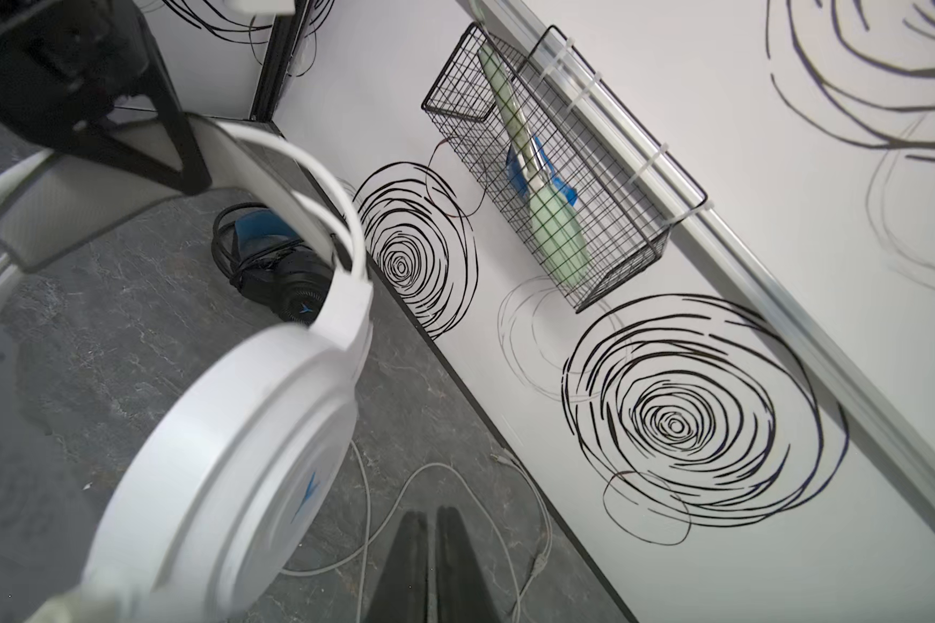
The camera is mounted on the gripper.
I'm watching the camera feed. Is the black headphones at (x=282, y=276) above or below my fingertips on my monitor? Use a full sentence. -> In the photo, the black headphones at (x=282, y=276) is above the fingertips.
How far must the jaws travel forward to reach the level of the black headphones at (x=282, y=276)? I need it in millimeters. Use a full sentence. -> The gripper's remaining advance to be level with the black headphones at (x=282, y=276) is 369 mm.
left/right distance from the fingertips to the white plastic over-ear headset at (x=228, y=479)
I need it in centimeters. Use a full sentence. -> The left-right offset of the white plastic over-ear headset at (x=228, y=479) with respect to the end effector is 5.1 cm to the left.
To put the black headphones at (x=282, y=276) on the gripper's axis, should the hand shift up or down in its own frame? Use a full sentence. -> For pointing at the black headphones at (x=282, y=276), the required vertical shift in gripper coordinates is down.
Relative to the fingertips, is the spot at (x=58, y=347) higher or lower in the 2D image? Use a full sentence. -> In the 2D image, the spot at (x=58, y=347) appears higher than the fingertips.
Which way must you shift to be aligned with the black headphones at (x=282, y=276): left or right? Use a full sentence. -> To bring the tool in line with the black headphones at (x=282, y=276), nudge it left.
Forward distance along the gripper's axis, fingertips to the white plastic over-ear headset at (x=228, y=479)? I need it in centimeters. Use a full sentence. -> The white plastic over-ear headset at (x=228, y=479) lies ahead of the gripper tips, along the gripper axis, by 0.5 cm.
